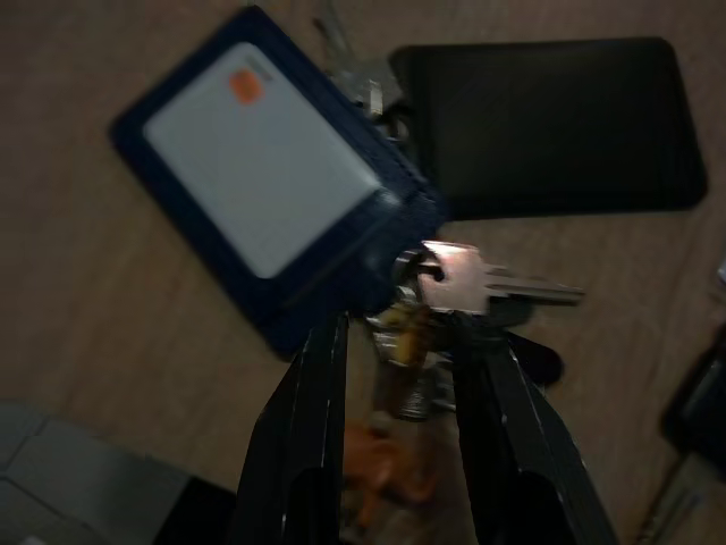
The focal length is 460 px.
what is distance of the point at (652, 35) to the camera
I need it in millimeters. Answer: 175
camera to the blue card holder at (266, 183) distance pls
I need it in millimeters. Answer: 151
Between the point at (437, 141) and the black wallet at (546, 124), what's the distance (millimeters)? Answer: 39
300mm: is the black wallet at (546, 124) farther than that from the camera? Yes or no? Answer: no
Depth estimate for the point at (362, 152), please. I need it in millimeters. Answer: 150
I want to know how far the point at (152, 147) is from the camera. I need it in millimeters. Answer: 157
